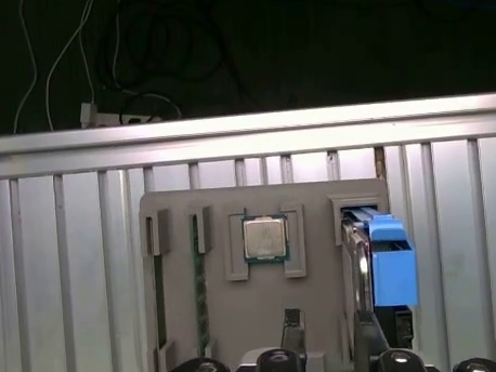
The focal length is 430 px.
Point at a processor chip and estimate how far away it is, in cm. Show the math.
Pixel: (264, 231)
Edges: (264, 217), (266, 261)
Apparent size = √((266 - 264)² + (261 - 217)²) = 44 px
True size ≈ 3.6 cm
Depth = focal length × true size / apparent size = 430 × 3.6 / 44 = 35.2 cm
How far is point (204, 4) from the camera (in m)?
1.223
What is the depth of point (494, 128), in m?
0.365
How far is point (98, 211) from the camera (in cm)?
36.7
